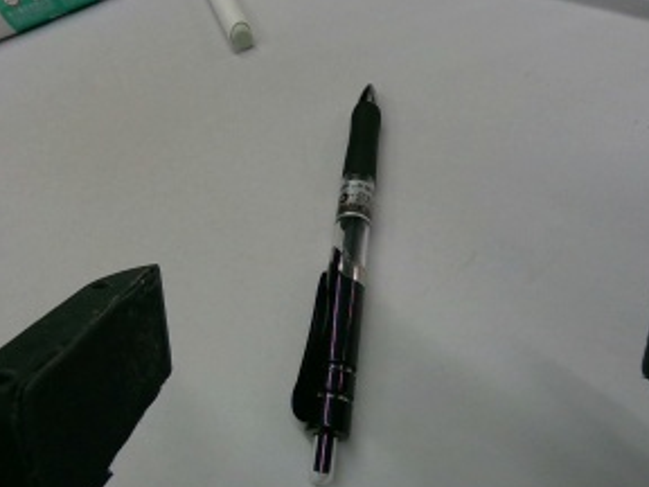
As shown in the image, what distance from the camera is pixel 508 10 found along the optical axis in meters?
0.223

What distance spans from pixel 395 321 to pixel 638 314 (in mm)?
66

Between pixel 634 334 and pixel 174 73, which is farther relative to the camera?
pixel 174 73

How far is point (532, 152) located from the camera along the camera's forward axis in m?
0.169

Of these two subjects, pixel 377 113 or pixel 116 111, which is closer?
pixel 377 113

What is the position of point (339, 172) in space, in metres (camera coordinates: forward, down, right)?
(0.186, -0.027, 0.006)

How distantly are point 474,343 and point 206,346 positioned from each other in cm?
8.1

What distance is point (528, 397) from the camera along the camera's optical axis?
0.395 feet

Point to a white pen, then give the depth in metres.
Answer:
(224, 10), 0.267 metres

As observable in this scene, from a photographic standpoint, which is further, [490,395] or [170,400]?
[170,400]

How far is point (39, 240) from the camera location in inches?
8.03

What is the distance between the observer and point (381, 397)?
0.130 meters

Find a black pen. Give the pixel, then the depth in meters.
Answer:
(345, 291), 0.144 meters

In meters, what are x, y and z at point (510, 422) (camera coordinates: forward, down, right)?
(0.118, 0.045, 0.046)

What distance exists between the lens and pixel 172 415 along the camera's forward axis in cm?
14.3

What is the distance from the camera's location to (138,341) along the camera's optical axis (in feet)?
0.269

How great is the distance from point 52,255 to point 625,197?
0.206 metres

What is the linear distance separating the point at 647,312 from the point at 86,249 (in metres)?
0.191

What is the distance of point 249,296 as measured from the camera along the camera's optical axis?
161 mm
